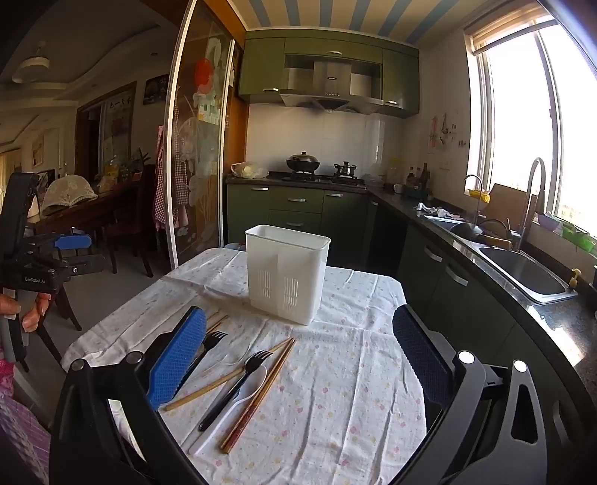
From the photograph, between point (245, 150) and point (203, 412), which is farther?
point (245, 150)

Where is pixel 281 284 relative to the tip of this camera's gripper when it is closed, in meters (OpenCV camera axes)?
(-0.027, 0.030, 0.269)

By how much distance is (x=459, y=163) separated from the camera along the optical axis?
1.292m

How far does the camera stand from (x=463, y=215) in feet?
3.940

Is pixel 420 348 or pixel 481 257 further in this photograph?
pixel 481 257

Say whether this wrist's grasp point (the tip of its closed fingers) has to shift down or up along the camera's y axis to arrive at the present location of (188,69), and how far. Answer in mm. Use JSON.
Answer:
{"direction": "up", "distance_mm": 1147}

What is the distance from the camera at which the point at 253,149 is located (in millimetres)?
2330

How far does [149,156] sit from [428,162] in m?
3.185

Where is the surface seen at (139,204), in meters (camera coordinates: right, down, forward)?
(-1.266, -0.338, 1.526)

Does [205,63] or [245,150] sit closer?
[205,63]

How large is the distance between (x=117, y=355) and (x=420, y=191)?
2073 mm

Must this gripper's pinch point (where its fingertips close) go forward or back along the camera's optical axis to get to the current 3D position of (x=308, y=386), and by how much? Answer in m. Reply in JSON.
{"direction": "forward", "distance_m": 0.155}

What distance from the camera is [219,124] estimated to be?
64.76 inches

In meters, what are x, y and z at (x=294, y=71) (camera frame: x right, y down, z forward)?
(-0.018, -1.896, 1.975)

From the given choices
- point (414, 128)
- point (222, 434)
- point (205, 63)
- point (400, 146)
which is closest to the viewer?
point (222, 434)

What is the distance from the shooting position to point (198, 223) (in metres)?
1.585

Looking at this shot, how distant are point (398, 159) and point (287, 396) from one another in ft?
8.203

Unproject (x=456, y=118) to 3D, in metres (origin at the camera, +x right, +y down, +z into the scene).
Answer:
(1.215, -0.972, 1.236)

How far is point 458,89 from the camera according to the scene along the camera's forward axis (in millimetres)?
1106

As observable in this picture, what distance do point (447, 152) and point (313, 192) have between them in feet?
3.941

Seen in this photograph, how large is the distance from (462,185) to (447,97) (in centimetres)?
78.0

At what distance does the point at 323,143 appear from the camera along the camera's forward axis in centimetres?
226.4

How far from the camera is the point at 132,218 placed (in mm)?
1662

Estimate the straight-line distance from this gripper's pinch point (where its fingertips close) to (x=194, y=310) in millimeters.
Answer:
59

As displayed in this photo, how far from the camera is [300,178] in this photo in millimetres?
2100

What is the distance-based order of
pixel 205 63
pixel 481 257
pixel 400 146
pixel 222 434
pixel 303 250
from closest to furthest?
pixel 222 434 < pixel 303 250 < pixel 481 257 < pixel 205 63 < pixel 400 146

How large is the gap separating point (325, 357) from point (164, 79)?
10.949ft
